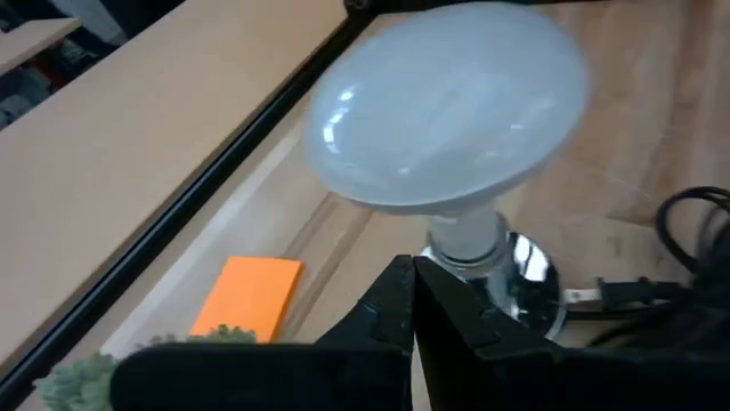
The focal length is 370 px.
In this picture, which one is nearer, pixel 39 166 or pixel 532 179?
pixel 532 179

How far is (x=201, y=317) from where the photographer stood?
294 millimetres

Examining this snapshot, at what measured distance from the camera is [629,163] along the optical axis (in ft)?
0.870

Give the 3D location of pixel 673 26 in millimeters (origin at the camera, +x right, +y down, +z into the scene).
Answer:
(282, -169, 338)

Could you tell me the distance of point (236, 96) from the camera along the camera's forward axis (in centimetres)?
53.9

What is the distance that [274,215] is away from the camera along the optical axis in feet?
1.150

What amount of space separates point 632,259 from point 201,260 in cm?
33.8

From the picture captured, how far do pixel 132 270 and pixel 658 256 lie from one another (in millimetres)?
423

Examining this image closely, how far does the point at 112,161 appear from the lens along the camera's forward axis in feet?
1.759

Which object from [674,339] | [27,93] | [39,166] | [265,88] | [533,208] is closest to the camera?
[674,339]

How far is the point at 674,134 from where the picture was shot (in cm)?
26.8

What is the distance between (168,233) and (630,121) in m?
0.427

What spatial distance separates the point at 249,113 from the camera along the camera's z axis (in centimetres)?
49.4

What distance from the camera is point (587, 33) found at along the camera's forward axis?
371mm

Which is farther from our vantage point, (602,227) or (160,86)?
(160,86)

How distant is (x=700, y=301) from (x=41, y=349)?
1.516 ft

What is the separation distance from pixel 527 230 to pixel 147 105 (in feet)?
2.106

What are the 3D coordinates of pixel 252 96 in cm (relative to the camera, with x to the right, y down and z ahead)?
(-16.4, -16.1, 52.3)

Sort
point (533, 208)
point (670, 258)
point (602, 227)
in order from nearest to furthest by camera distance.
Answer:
1. point (670, 258)
2. point (602, 227)
3. point (533, 208)

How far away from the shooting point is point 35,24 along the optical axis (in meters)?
1.747

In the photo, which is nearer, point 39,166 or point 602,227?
point 602,227

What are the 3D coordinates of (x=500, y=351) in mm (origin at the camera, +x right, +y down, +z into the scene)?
(20, 21, 55)

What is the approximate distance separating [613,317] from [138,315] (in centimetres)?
35.9
